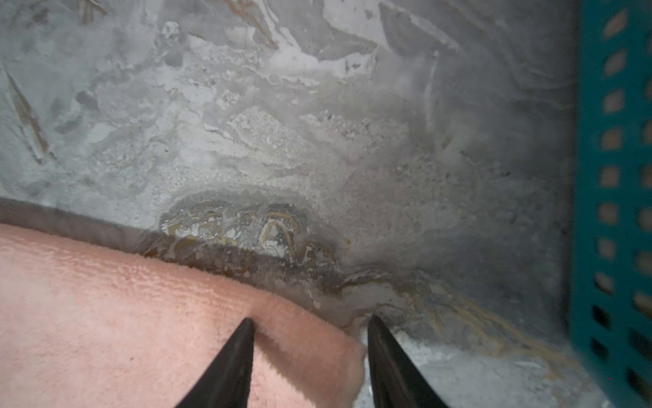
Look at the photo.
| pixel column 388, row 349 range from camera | 73 mm |
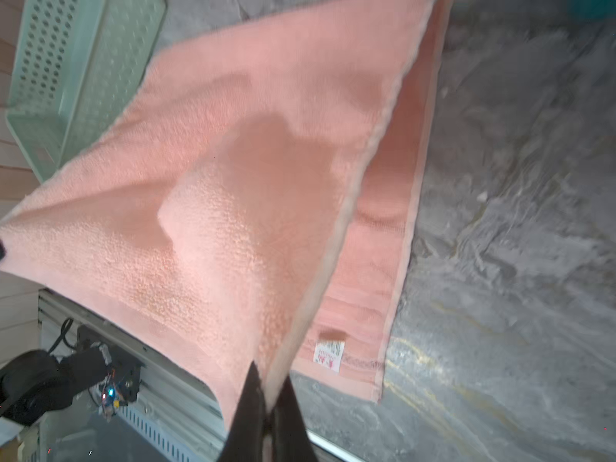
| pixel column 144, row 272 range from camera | 159 mm |
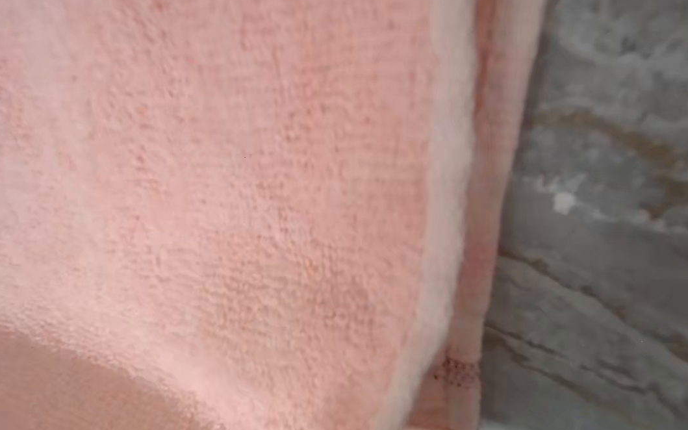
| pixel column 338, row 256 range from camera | 89 mm |
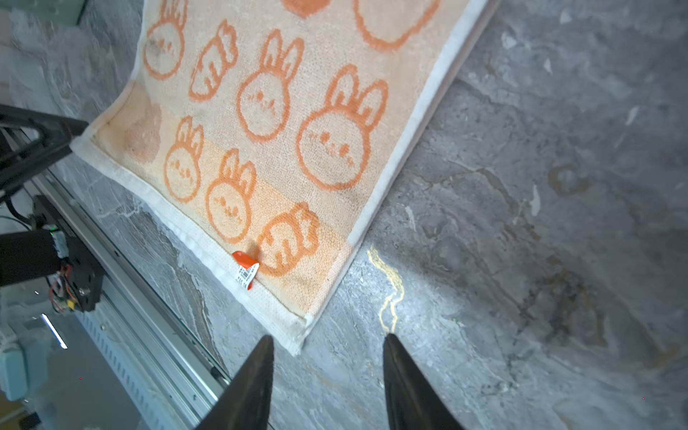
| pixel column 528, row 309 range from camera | 115 mm |
